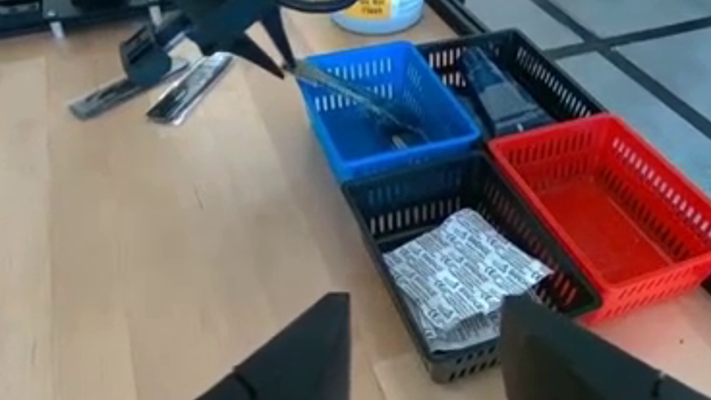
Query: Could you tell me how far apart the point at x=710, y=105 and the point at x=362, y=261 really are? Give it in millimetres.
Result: Approximately 1960 mm
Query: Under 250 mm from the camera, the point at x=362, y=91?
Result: No
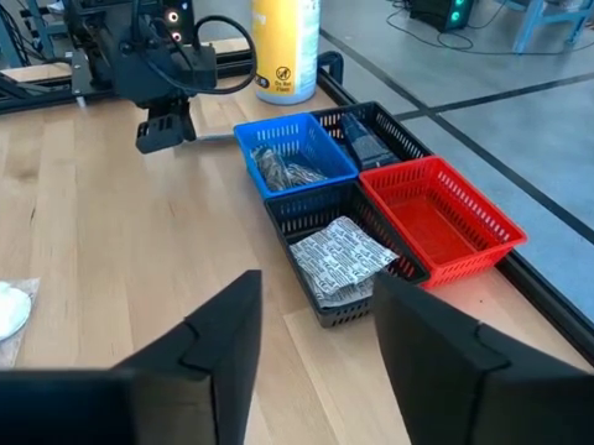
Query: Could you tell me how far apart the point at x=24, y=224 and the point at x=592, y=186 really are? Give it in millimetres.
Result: Approximately 2196 mm
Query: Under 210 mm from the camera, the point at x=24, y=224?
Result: No
